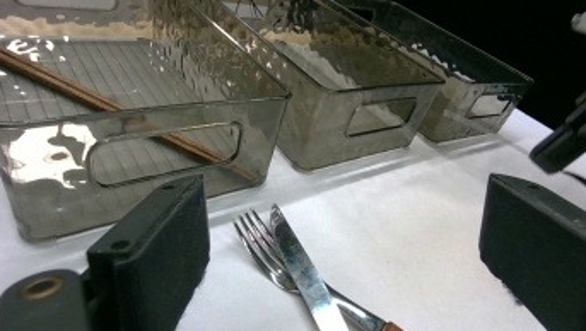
The estimated depth of the fork at x=255, y=236 from the camera is 24.0 centimetres.
The estimated depth of the spot at pixel x=207, y=116 from the camera is 20.8 centimetres.
The estimated depth of the spot at pixel x=559, y=156 from the camera is 30.9 centimetres.
The estimated depth of the spot at pixel x=369, y=217 from the camera is 28.1 centimetres.
